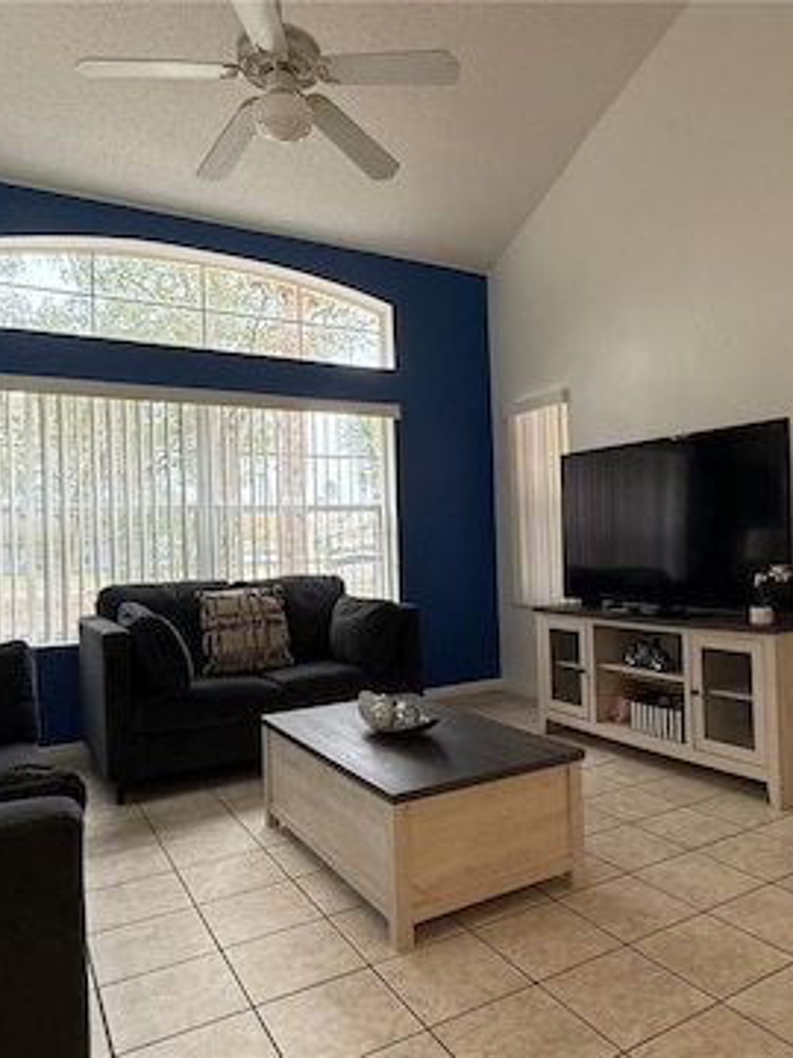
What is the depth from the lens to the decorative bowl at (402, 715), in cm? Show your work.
Opposite edges: (357, 711), (437, 717)
Real span across the line of sight ~ 27.9 cm
Apparent span = sqrt((437 - 357)**2 + (717 - 711)**2) = 80 px
Focal length ~ 730 px
Depth = focal length * real span / apparent span = 730 * 27.9 / 80 = 254.6 cm
